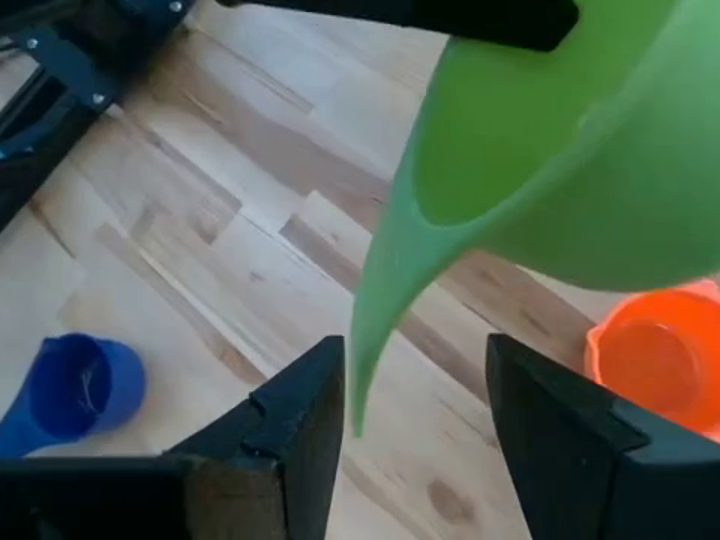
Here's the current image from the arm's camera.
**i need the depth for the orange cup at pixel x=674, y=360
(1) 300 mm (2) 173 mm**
1

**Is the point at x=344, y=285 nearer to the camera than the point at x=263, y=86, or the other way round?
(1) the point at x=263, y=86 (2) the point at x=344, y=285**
2

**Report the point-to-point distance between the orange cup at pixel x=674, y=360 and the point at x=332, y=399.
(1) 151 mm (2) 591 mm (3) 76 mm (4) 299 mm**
4

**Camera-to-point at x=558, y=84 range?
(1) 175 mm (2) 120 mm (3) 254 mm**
2

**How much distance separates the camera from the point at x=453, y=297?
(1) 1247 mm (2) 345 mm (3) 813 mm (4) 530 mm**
2

